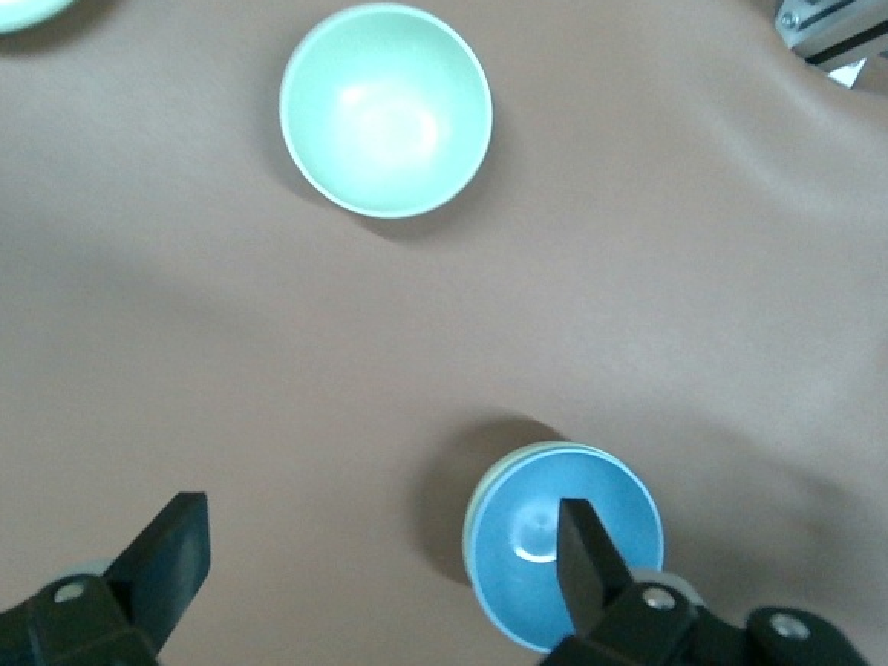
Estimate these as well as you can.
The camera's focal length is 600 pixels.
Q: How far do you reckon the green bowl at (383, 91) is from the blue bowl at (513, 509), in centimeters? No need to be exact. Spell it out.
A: thirty-one centimetres
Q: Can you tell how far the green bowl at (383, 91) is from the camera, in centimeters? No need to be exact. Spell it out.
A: forty-two centimetres
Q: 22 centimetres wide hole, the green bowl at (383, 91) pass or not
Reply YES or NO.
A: YES
